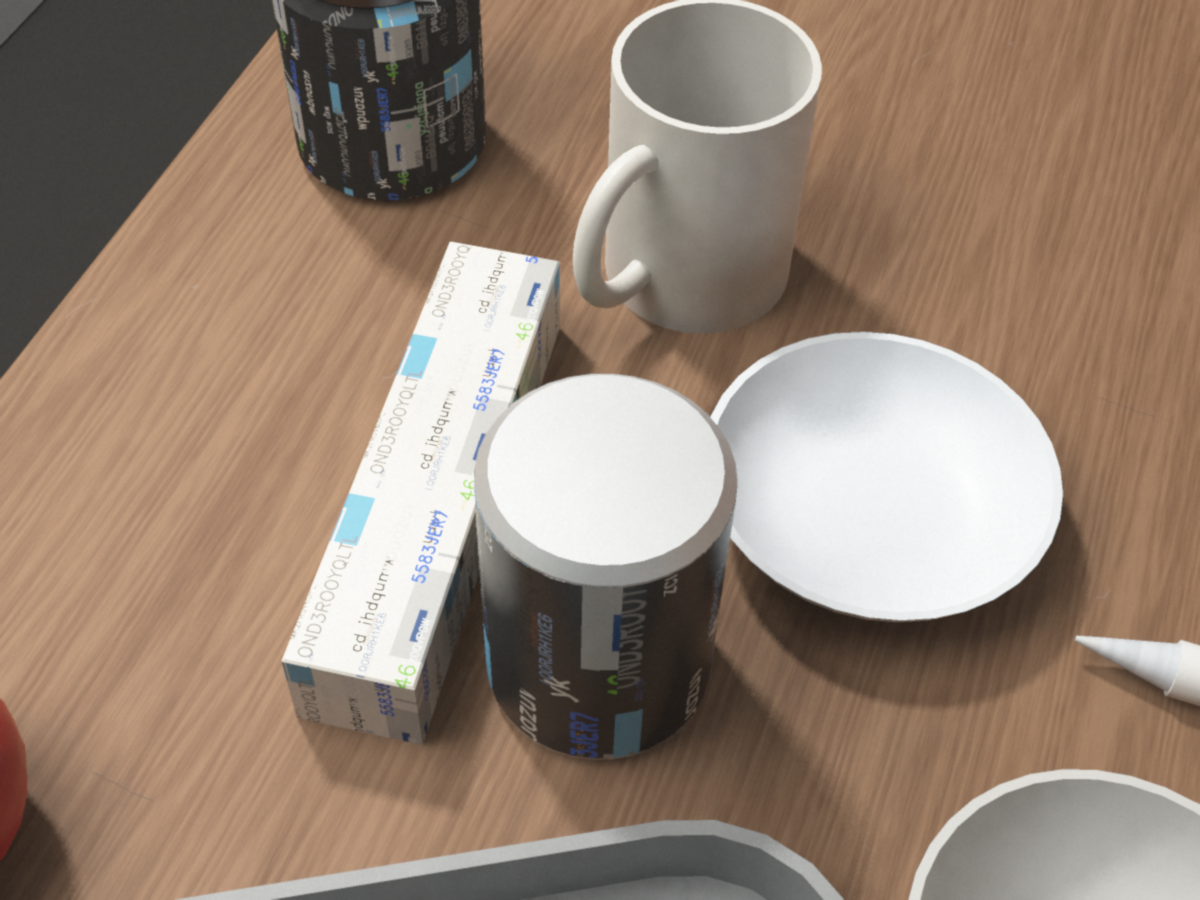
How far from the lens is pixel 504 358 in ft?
1.856

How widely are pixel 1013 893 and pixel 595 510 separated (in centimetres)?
17.6

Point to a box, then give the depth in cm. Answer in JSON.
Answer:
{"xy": [421, 501], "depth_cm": 52.7}

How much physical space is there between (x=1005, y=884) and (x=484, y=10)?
460 mm

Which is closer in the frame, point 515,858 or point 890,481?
point 515,858

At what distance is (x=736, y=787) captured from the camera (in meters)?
0.509

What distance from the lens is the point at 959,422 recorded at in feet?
1.919

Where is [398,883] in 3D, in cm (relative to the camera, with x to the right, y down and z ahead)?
(-5.7, 12.3, 45.6)

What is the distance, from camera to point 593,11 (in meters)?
0.745

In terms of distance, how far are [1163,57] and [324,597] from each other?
18.54 inches

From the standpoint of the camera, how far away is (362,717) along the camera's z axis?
1.668ft

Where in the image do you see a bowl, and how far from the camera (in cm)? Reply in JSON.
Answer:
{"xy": [887, 476], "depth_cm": 58.0}

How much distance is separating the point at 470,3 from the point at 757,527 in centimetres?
23.0

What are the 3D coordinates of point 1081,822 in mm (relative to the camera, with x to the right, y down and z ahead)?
(144, 111, 480)

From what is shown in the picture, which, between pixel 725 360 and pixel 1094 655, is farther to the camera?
pixel 725 360

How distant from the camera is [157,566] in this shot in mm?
555

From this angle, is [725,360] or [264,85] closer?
[725,360]

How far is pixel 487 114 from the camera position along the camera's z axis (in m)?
0.700

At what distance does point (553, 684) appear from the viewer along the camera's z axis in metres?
0.476
